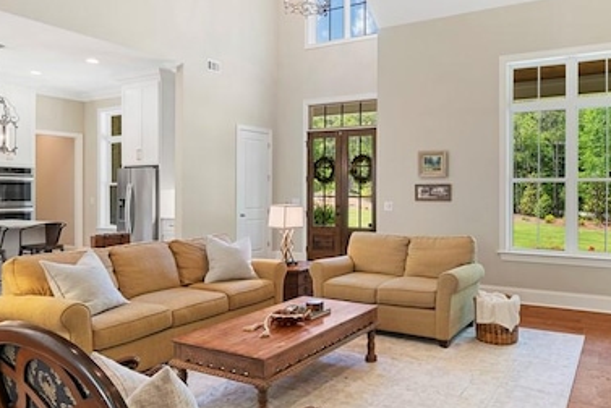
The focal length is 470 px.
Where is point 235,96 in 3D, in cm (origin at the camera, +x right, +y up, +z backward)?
(-102, 167, -752)

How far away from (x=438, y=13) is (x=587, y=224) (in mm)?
3125

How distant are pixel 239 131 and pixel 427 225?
335 centimetres

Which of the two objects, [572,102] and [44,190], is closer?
[572,102]

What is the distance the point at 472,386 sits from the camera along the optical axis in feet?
10.1

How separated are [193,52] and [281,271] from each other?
3.69 meters

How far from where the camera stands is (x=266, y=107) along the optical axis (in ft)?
26.7

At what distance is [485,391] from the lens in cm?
300

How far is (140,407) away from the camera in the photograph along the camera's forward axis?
125 centimetres

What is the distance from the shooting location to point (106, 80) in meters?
7.75

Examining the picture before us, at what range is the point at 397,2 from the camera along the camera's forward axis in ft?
19.2

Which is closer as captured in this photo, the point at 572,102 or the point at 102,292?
the point at 102,292

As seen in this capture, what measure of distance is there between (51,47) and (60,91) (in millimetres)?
2930

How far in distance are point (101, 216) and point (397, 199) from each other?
18.2 ft

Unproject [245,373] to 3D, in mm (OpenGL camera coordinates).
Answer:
(-307, -926, -2723)

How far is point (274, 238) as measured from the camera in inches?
330

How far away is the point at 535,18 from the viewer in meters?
5.07

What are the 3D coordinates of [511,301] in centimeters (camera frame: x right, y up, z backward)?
(177, -84, -385)

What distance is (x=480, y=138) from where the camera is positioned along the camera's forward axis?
216 inches

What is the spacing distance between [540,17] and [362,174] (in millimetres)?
3436

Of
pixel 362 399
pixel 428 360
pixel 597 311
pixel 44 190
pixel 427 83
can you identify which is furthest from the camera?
pixel 44 190

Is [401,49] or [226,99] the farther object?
[226,99]

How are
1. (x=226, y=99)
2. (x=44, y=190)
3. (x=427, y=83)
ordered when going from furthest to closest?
(x=44, y=190)
(x=226, y=99)
(x=427, y=83)
